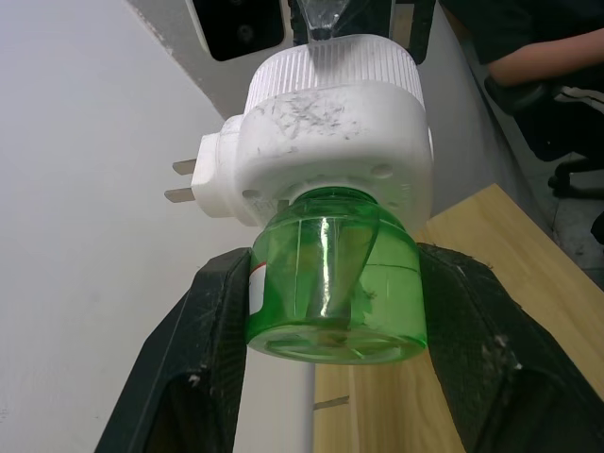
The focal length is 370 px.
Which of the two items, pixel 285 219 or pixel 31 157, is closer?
pixel 285 219

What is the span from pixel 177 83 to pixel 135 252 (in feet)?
1.173

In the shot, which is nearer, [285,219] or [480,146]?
[285,219]

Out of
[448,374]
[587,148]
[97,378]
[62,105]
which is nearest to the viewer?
[448,374]

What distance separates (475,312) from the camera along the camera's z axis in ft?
0.215

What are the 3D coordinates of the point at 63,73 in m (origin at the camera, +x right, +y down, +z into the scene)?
(-0.238, -0.153, 0.367)

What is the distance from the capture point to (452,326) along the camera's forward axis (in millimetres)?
73

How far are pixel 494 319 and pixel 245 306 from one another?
4.9cm

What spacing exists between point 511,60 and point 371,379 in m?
0.694

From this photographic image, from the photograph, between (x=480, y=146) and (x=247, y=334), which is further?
(x=480, y=146)

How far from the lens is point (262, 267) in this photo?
0.268ft

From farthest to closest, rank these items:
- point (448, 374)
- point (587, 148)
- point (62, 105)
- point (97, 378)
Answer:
point (587, 148), point (62, 105), point (97, 378), point (448, 374)

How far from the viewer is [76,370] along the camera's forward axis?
222 mm

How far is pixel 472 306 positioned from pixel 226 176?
0.064 meters

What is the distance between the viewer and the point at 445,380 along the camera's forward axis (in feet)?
0.249

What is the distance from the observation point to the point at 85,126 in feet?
1.145

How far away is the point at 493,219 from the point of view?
1.470 ft

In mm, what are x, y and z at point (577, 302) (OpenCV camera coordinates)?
(231, 64, 308)

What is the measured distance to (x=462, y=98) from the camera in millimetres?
780

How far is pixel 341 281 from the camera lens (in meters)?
0.073

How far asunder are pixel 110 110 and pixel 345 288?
41.0 cm

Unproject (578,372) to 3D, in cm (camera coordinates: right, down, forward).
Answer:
(4.4, 2.3, 5.8)
